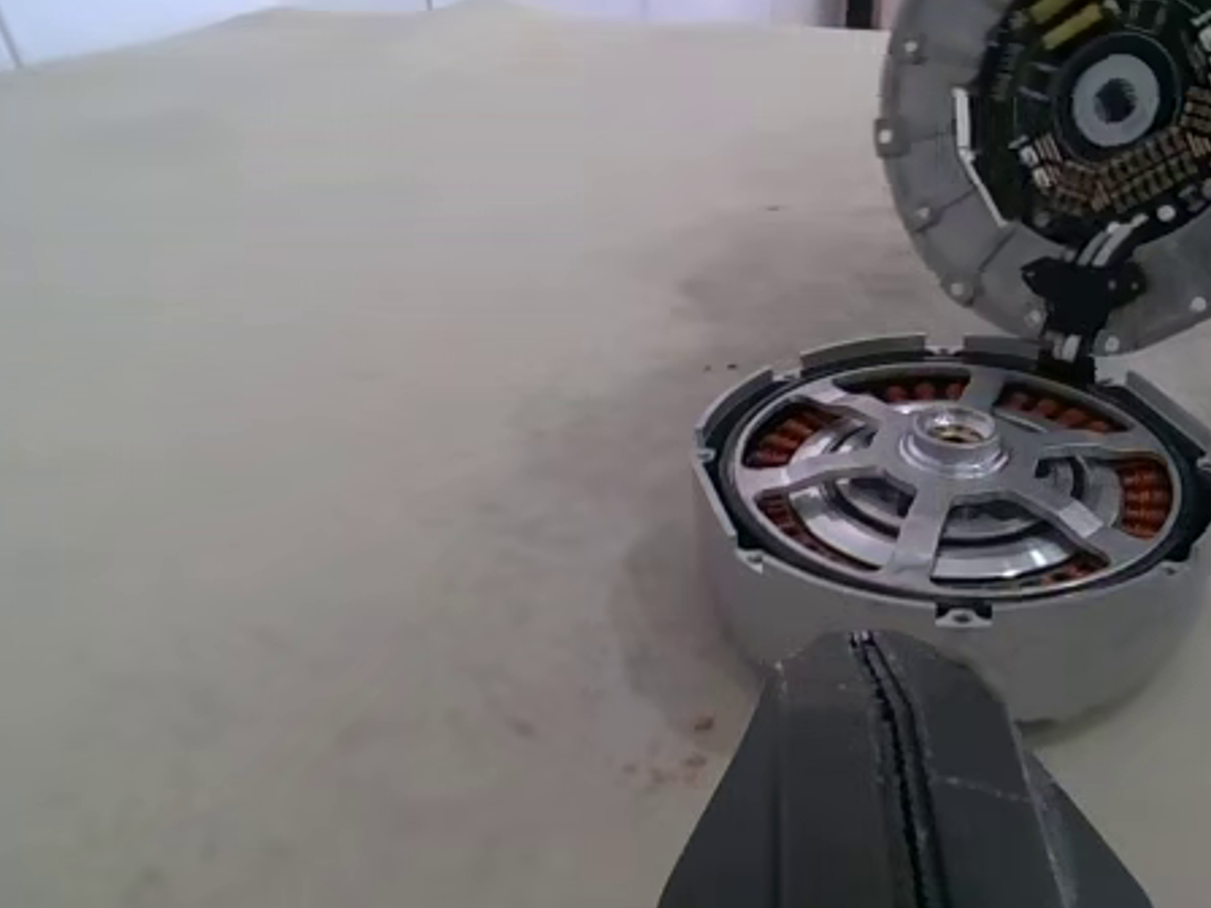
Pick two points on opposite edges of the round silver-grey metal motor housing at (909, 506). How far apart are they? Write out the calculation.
Physical size ≈ 9.1 cm
Edges: (695, 461), (1210, 571)
Size in pixels = √((1210 − 695)² + (571 − 461)²) = 527 px
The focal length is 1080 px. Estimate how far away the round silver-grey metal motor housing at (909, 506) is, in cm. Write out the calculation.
Distance from the camera = focal length × physical size ÷ size in pixels = 1080 × 9.1 ÷ 527 = 18.6 cm
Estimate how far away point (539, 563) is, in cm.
21.6
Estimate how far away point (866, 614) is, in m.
0.166
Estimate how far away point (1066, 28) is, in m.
0.189
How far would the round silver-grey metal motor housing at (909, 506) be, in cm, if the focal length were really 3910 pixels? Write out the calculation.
Distance from the camera = focal length × physical size ÷ size in pixels = 3910 × 9.1 ÷ 527 = 67.5 cm
